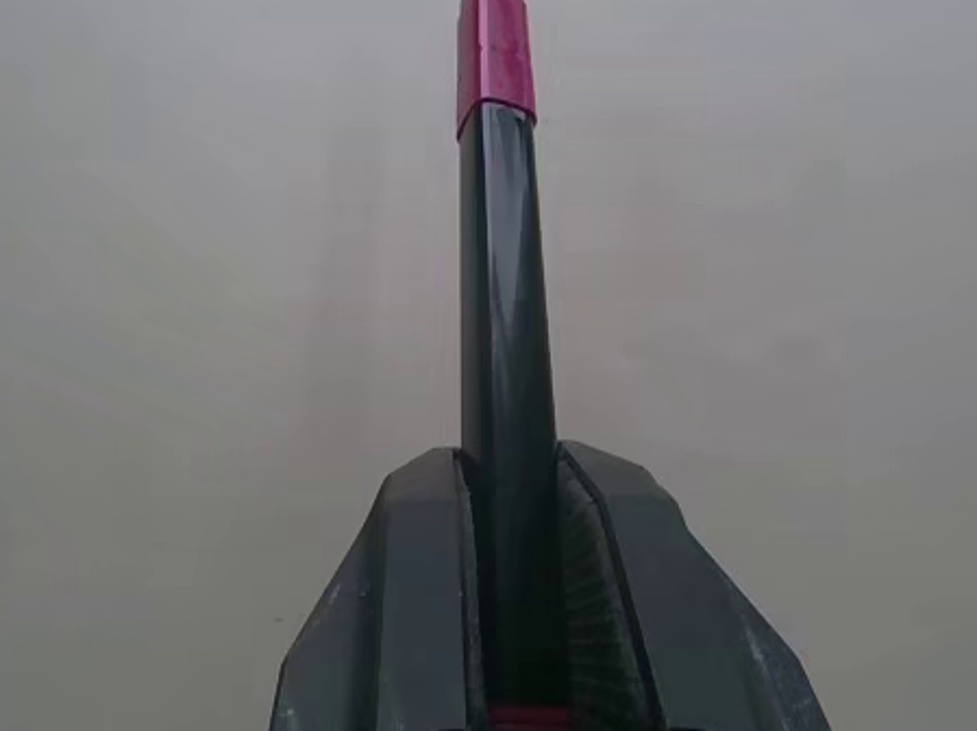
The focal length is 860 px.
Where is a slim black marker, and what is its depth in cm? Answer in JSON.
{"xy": [508, 405], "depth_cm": 9.4}
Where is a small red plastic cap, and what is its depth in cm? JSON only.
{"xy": [495, 48], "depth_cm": 11.7}
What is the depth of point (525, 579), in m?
0.085
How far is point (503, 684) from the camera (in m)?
0.080
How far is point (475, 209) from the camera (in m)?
0.106
